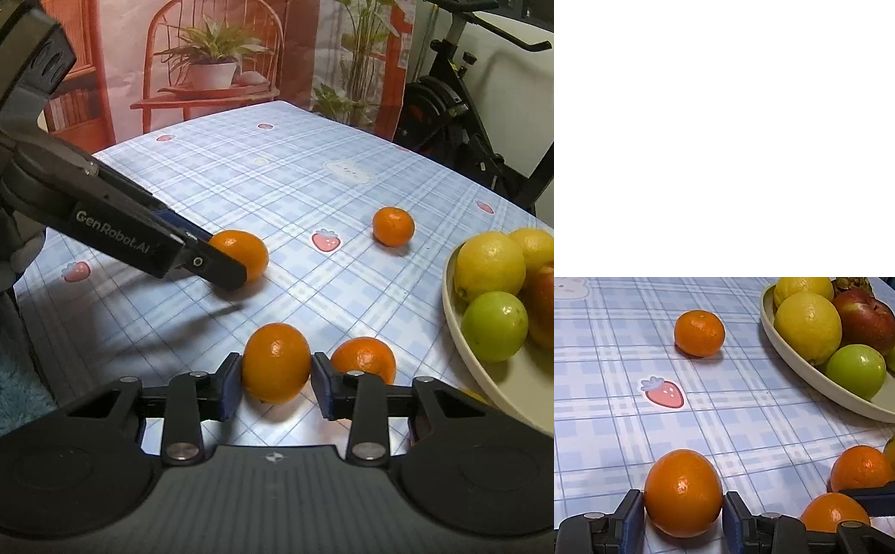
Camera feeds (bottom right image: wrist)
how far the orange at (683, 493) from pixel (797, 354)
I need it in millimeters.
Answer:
170 millimeters
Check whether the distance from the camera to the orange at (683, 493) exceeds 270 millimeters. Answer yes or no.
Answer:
no
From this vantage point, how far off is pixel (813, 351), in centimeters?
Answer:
27.2 centimeters
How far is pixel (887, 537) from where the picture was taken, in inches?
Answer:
3.6 inches
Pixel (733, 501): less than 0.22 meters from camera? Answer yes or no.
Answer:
yes
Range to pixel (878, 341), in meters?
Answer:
0.297 meters
